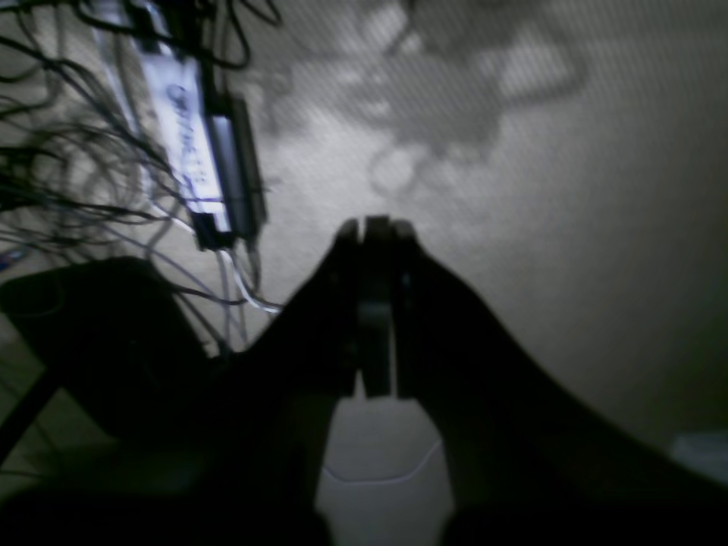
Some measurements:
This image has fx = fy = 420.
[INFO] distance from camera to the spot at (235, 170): 64.4 cm
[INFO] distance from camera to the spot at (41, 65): 58.1 cm
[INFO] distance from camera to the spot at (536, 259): 82.0 cm
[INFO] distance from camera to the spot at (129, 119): 62.2 cm
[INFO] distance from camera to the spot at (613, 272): 84.6 cm
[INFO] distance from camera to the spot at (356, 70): 62.8 cm
